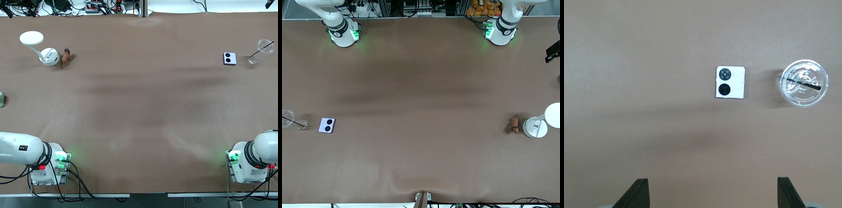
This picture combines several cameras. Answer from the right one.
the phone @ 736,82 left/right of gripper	right
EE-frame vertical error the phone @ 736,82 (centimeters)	6 up
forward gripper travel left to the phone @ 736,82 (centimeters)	44
